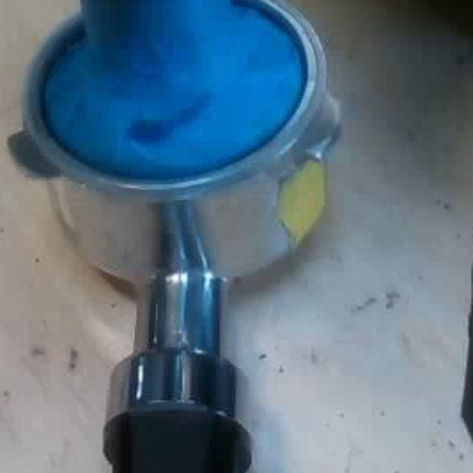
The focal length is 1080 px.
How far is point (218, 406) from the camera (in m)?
0.182
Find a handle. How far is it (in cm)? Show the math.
Pixel: (178, 456)
Edge pixels: (110, 460), (248, 460)
Size in pixels = 248 - 110 = 138 px
Actual size: about 2.4 cm
Distance from the camera = focal length * actual size / size in pixels = 1080 * 2.4 / 138 = 18.8 cm
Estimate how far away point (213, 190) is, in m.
0.187
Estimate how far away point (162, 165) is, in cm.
18.9
